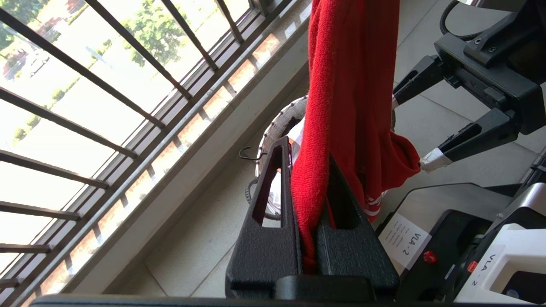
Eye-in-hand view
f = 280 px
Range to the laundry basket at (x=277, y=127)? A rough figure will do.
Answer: Approximately 80 cm
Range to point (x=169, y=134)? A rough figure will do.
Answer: Approximately 92 cm
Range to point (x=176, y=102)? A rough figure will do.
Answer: Approximately 91 cm
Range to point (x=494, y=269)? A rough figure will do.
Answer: Approximately 42 cm
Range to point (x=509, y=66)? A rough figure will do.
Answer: Approximately 22 cm
